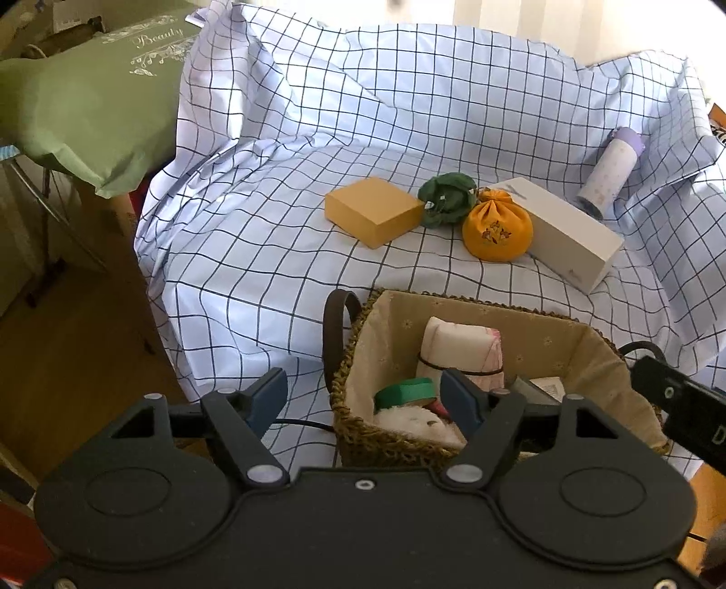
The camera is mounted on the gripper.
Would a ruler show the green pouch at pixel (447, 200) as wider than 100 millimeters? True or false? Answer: false
